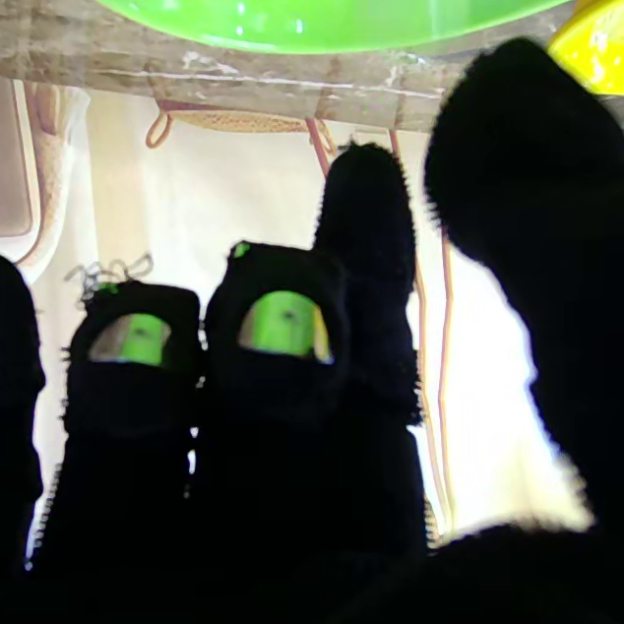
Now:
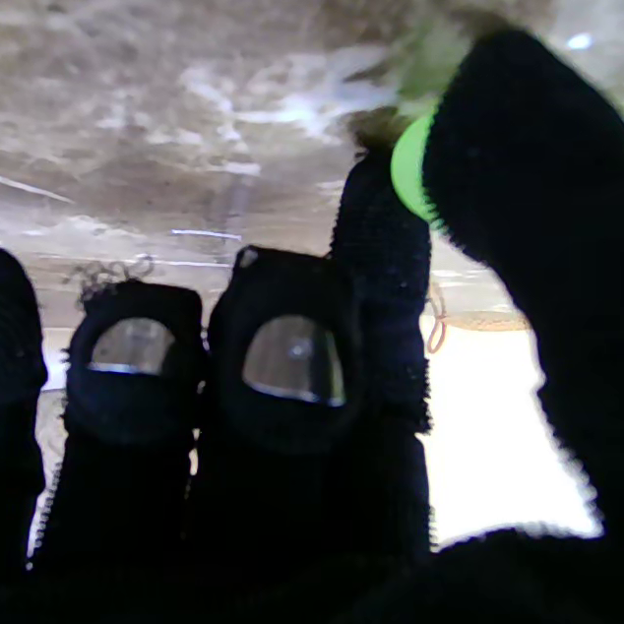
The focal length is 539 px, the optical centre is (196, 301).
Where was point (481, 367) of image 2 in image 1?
[225, 173]
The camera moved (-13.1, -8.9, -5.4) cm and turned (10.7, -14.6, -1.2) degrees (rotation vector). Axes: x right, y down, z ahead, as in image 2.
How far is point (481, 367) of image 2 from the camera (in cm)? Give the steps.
Same point in image 1: (225, 173)
Lens distortion: small
With the camera's turn undone = (225, 173) rotated by (-10.7, 14.6, 1.2) degrees = (367, 275)
Parallax in x = 367 - 481 = -114 px
Pixels from centre = 367 - 196 = 171 px
Depth = (focal length * move right - pixels from centre * move ahead) / parallax = (539 * (-13.1) - 171 * (-5.4)) / (-114) = (-7060.9 - (-923.4)) / (-114) = -6137.5 / (-114) = 53.8 cm
